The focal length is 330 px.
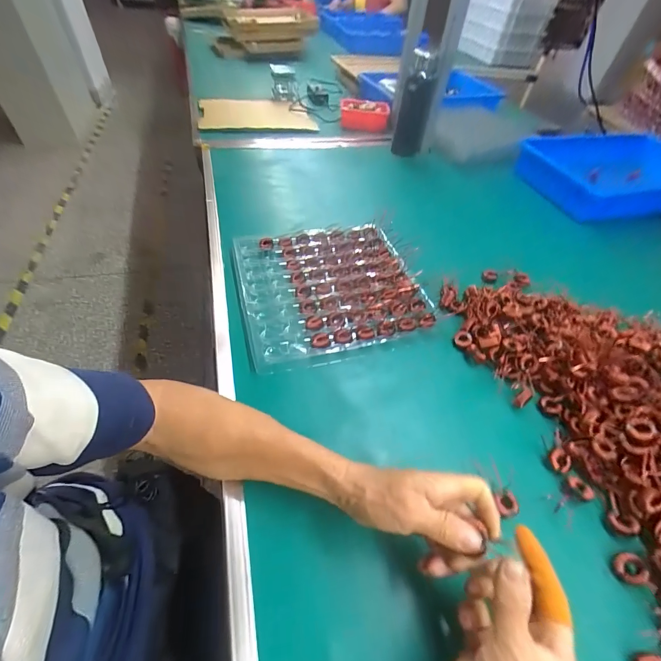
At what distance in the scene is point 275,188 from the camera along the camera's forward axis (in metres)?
0.73

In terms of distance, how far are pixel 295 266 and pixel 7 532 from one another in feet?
1.47

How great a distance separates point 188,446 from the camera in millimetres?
318

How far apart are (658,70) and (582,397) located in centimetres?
137.1

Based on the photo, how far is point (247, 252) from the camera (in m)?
0.58

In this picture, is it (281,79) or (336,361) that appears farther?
(281,79)

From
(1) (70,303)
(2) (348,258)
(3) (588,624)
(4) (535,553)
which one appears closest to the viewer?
(4) (535,553)

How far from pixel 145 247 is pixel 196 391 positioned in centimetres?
150.8

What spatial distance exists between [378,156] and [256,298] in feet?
2.10

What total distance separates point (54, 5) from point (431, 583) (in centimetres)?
240.7

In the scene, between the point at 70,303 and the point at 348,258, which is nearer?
the point at 348,258

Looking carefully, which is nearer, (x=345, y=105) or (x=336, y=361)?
(x=336, y=361)

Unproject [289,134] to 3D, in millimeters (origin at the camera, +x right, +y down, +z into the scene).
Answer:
(-110, -521, 874)

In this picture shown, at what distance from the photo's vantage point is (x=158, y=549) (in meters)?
0.39

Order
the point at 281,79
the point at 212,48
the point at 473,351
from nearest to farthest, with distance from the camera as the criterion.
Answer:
the point at 473,351
the point at 281,79
the point at 212,48

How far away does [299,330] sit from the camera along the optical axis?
0.47 metres

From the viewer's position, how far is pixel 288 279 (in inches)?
21.01

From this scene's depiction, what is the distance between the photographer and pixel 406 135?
0.94 metres

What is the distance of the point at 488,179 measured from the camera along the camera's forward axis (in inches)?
34.45

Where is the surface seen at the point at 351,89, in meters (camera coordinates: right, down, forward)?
(0.078, -0.886, 1.207)

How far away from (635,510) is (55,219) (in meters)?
2.24

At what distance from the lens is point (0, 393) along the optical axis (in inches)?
7.56

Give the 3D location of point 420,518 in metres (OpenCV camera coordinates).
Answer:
(0.070, 0.146, 0.256)
